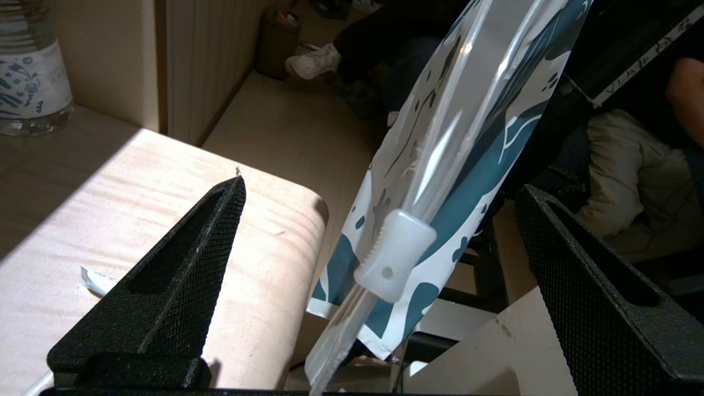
How much extra distance from the camera does the point at (245, 70) have compared with the point at (52, 37)? Use inches. Roughly is fine. Number only.
55
How much extra distance from the camera does the point at (616, 162) have compared with the point at (596, 332)? Use inches. Roughly is fine. Number only.
45
How much extra distance from the camera does the point at (140, 110) have compared with the point at (642, 306)? Use inches. Roughly is fine. Number only.
10
What's the camera depth reading for the point at (291, 328)? Use inches. Roughly is fine. Number only.
11
what is distance between the point at (616, 162) and the point at (245, 70)
Use inches. Roughly is fine. Number only.
61
Please compute the straight-line distance between the point at (642, 306) and the point at (52, 37). Use inches. Roughly is fine. Number only.
15
